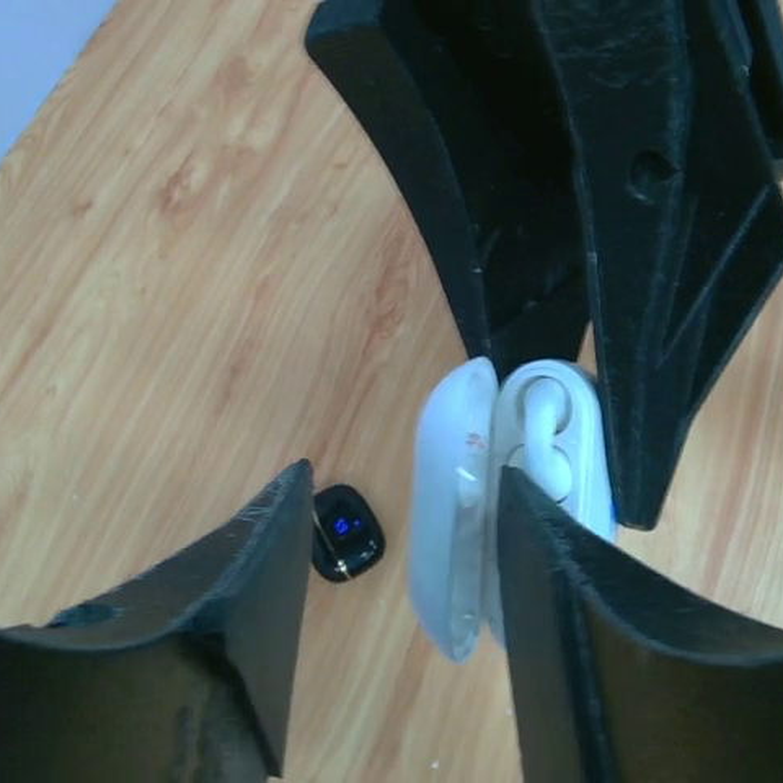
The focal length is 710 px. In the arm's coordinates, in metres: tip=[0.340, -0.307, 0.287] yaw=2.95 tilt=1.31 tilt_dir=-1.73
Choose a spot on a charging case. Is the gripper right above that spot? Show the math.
Charging case: pixel (522, 423)
Where the gripper would land: (405, 480)
Offset right in the image ~ 0.025 m
Offset up in the image ~ 0.012 m
Image right, in the arm's axes = (cos(yaw), sin(yaw)) = (cos(2.95), sin(2.95)) = (-0.982, 0.190)
Image up, in the arm's axes = (-sin(yaw), cos(yaw)) = (-0.190, -0.982)
Move = offset right * image right + offset up * image up = 0.025 * (-0.982, 0.190) + 0.012 * (-0.190, -0.982) = (-0.027, -0.007) m
Goal = tip + move = (0.340, -0.307) + (-0.027, -0.007) = (0.313, -0.314) m
Distance to move = sqrt((-0.027)**2 + (-0.007)**2) = 0.028 m
Lined up (within 0.02 m)? 0.028 >= 0.02, so no
